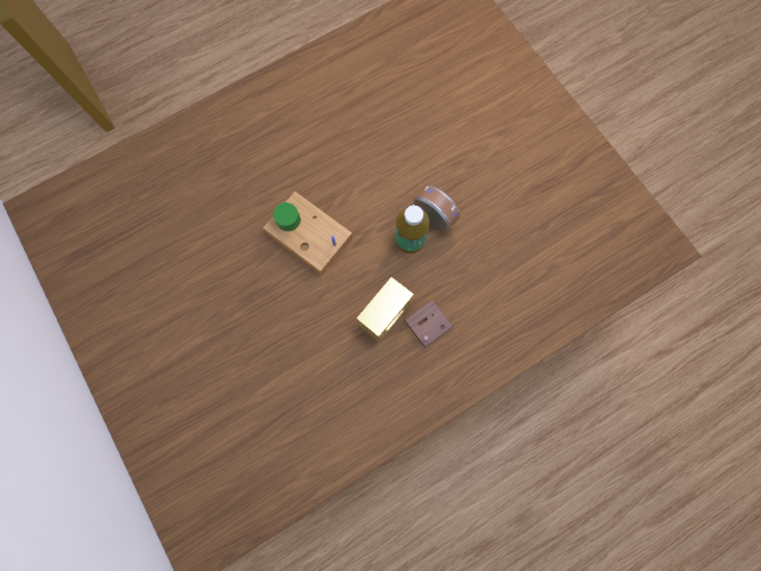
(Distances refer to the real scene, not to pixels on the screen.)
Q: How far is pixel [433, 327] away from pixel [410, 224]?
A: 19.0 cm
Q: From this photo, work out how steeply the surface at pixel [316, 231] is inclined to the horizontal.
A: 0 degrees
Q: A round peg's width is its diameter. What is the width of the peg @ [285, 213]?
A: 4.4 cm
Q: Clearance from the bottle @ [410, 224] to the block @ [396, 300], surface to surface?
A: 7.1 cm
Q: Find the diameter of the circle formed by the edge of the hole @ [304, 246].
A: 1.6 cm
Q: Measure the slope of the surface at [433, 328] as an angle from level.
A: 2 degrees
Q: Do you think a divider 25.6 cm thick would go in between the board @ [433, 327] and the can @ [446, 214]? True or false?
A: False
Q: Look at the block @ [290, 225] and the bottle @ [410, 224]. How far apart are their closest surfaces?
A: 7.9 cm
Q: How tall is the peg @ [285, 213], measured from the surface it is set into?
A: 3.0 cm
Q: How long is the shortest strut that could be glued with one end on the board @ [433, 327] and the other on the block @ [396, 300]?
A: 1.0 cm
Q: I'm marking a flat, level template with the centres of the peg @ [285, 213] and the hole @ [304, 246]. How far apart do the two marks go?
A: 6.0 cm
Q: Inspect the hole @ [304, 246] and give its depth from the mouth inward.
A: 1.3 cm
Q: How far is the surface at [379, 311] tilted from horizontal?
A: 0 degrees
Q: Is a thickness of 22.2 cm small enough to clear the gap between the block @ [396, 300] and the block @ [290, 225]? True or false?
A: False
